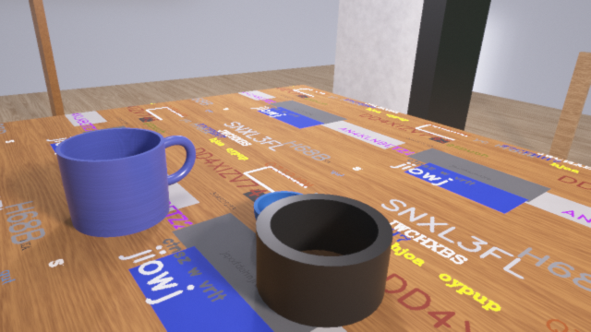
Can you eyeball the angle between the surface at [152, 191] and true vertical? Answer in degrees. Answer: 1
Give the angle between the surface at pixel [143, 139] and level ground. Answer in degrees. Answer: 90
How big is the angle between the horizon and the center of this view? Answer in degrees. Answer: 23
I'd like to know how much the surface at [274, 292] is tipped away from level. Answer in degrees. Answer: 90
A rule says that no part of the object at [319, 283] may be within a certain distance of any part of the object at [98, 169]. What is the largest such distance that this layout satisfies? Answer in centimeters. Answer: 11.2
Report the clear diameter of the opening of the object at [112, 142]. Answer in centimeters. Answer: 8.1
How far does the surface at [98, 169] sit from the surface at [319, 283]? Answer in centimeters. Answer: 19.8
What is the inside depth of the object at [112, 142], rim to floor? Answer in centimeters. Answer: 6.7
